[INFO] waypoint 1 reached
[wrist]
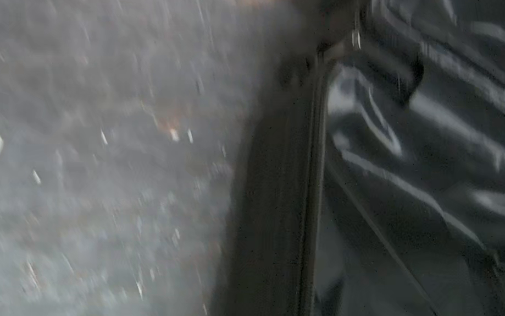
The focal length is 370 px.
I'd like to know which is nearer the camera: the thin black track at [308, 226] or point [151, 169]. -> The thin black track at [308, 226].
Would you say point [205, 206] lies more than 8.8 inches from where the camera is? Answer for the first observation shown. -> Yep.
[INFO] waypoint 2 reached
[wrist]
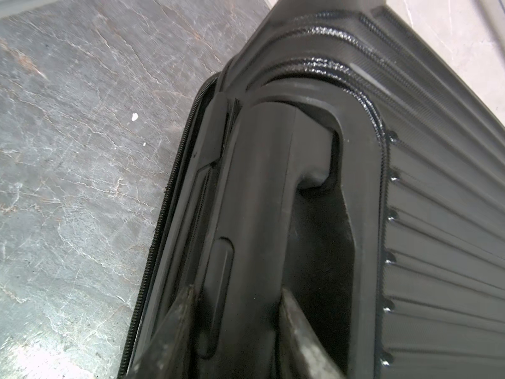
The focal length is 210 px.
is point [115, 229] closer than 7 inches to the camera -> Nope.
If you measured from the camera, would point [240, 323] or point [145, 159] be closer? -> Point [240, 323].
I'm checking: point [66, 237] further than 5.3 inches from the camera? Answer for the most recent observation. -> Yep.
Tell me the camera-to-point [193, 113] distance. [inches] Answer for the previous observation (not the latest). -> 12.2 inches.
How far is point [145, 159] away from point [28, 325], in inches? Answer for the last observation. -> 7.2 inches.
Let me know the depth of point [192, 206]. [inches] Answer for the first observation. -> 11.3 inches.
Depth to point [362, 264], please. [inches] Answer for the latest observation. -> 3.8 inches.
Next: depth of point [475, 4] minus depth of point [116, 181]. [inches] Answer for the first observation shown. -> 3.9 inches.
